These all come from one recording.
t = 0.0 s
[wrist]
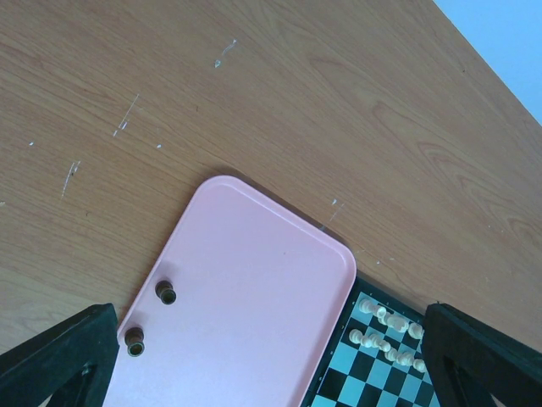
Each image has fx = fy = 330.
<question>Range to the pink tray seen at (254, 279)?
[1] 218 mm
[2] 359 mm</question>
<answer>2</answer>
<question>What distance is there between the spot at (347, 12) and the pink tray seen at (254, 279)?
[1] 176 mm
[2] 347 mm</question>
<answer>2</answer>
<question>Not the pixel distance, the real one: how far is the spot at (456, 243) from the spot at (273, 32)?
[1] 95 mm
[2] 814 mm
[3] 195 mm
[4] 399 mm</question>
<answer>4</answer>
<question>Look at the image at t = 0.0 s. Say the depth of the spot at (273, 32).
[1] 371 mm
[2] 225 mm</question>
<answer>1</answer>
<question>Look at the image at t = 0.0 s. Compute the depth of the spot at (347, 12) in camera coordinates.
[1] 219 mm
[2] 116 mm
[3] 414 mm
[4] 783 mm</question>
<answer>3</answer>
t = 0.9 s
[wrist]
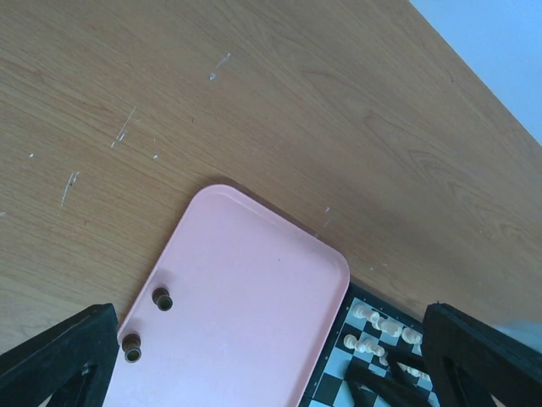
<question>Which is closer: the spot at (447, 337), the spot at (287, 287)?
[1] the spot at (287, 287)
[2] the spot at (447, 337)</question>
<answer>2</answer>
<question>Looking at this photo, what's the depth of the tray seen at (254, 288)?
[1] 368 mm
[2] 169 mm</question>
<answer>1</answer>
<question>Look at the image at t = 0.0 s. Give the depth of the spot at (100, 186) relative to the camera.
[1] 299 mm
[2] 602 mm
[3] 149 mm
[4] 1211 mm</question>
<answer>1</answer>
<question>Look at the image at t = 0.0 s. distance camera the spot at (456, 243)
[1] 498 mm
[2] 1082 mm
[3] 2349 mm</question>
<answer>1</answer>
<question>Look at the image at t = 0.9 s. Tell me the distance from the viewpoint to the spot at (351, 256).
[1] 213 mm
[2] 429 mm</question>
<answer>2</answer>
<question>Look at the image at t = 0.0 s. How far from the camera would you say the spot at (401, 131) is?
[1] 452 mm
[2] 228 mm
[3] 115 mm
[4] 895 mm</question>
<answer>1</answer>
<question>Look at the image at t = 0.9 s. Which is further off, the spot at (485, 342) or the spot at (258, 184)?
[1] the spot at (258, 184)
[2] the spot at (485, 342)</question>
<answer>1</answer>
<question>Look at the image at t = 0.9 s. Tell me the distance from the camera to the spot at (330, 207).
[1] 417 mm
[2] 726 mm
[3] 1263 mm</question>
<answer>1</answer>
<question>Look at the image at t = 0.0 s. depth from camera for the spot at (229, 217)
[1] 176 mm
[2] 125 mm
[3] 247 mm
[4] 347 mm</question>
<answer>4</answer>
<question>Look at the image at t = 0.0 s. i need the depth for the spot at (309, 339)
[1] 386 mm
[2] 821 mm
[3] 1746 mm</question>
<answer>1</answer>
